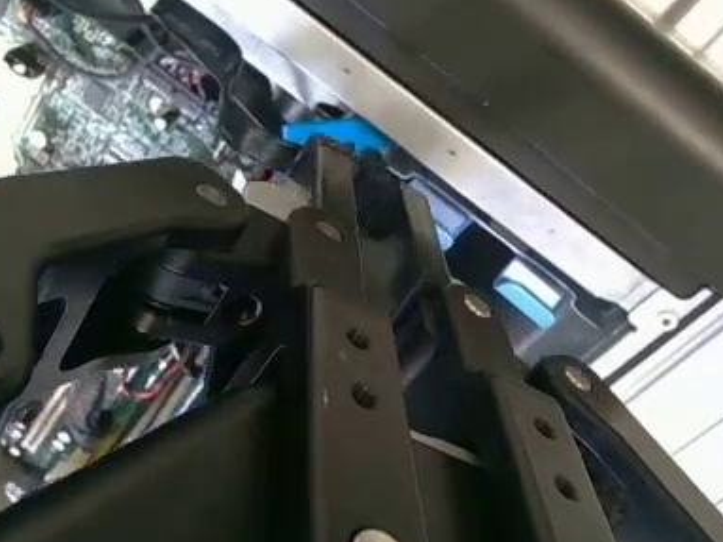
Is the point at <74, 444> less than 30 cm from the camera? Reply YES or NO.
=> NO
For this image, determine the depth of the point at <535, 437>. Measure in centimeters.
=> Around 9.4 cm.
From where this photo was taken, how far away is the point at <38, 423>, in centimeters?
=> The depth is 43.4 cm.
which of the point at <85, 218> and the point at <399, 89> does the camera see from farther away
=> My answer is the point at <399, 89>.
How far is the point at <365, 42> from me, looking through this camera, in centimeters?
=> About 15.1 cm.
how far between the point at <535, 437> and the point at <74, 444>
Measure in centimeters.
=> About 39.8 cm apart.
From the point at <365, 42>, how far is the point at <399, 89>, in centimeters?
=> Roughly 1.2 cm in a straight line.
What's the length of the vector from the point at <38, 423> to the point at <85, 218>, in centimeters?
=> 39.0 cm or so.
